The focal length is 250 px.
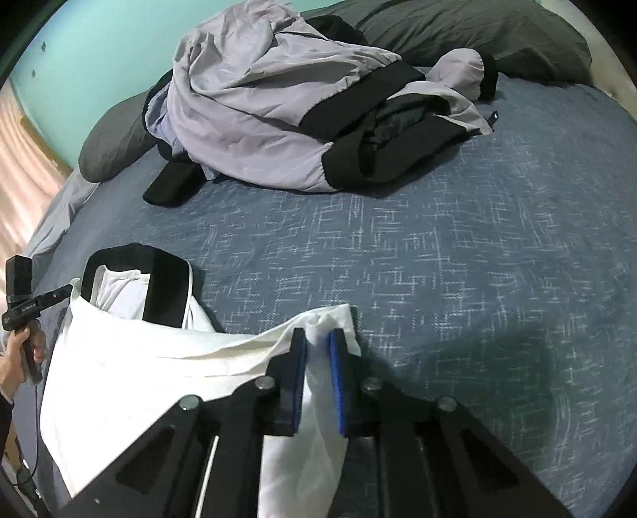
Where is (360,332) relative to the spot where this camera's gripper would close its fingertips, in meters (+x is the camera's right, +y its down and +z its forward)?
(0.023, -0.002, 0.002)

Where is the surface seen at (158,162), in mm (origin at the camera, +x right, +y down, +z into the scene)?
(-395, -270, 472)

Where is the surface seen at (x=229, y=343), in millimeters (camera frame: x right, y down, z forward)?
(-53, 44, 137)

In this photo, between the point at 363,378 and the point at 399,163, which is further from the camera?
the point at 399,163

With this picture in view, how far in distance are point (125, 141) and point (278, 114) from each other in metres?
0.73

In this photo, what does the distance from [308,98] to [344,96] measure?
0.125 ft

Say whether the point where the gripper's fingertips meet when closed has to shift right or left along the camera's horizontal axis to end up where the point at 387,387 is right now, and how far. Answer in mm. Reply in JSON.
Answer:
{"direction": "right", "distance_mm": 23}

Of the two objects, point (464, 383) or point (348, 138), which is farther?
point (348, 138)

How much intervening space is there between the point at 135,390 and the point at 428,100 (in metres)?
0.38

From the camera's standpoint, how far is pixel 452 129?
181 millimetres

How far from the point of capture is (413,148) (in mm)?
181

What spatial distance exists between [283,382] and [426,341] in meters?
0.08

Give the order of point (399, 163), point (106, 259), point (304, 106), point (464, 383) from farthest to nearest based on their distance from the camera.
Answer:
point (106, 259) > point (304, 106) > point (399, 163) > point (464, 383)

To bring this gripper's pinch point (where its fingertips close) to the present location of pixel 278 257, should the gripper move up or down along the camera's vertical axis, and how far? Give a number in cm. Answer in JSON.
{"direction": "up", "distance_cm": 4.6}

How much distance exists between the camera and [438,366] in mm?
107

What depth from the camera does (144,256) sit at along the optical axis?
0.19 metres

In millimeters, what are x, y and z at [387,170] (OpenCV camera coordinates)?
(57, -80, 179)

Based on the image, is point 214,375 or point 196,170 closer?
point 214,375

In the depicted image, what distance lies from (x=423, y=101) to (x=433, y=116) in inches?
0.80

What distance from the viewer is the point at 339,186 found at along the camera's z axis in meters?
0.19

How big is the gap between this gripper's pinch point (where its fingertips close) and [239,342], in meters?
0.05

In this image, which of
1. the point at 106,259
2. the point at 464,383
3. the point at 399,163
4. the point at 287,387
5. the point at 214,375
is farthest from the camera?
the point at 106,259

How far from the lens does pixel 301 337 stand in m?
0.11

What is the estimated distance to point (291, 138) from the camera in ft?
0.76

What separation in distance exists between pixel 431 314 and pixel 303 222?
0.12 meters

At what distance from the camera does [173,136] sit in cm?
28.3

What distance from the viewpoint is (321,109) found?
0.21 meters
